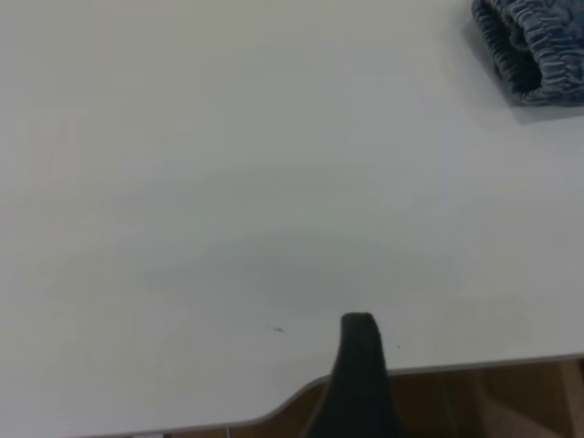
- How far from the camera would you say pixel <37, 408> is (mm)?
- I'd say 353 millimetres.
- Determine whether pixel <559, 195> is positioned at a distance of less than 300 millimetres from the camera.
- Nope.
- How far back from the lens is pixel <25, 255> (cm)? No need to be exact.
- The camera is 42 centimetres from pixel <25, 255>.
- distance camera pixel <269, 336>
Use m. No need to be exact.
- Pixel <269, 336> sits about 0.37 metres away.
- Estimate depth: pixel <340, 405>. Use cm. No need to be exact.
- Roughly 9 centimetres.
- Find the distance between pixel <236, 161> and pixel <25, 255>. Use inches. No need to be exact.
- Somewhere around 7 inches.
